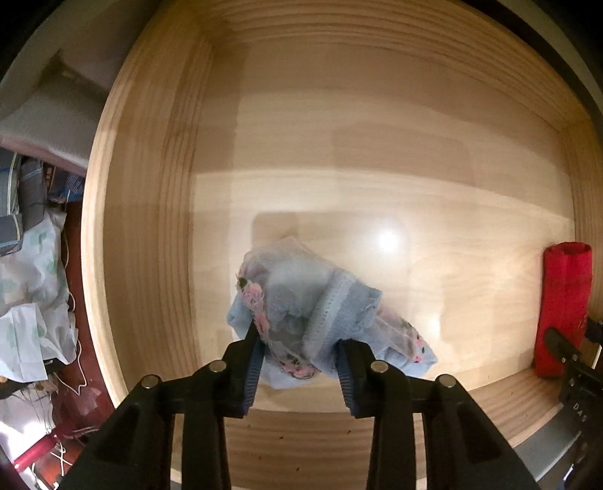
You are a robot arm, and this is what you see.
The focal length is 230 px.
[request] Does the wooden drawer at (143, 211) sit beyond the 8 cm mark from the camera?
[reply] yep
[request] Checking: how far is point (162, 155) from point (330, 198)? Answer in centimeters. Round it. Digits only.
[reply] 11
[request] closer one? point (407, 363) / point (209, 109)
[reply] point (407, 363)
